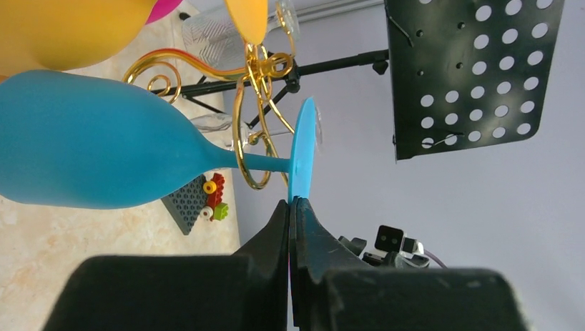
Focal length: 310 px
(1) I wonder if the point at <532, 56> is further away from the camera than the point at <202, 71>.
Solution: yes
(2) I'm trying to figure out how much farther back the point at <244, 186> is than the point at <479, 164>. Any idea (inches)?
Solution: The gap is 6.3 in.
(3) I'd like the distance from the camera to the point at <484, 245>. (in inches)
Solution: That's 30.4 in.
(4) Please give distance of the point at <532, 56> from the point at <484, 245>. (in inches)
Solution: Roughly 18.8 in.
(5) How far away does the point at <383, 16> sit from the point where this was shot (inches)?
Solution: I'd estimate 32.5 in.
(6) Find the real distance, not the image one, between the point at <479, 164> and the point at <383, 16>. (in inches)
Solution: ~18.2 in
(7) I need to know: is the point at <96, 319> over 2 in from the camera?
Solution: no
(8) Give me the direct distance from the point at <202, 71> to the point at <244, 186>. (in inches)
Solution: Best guess: 27.0 in.
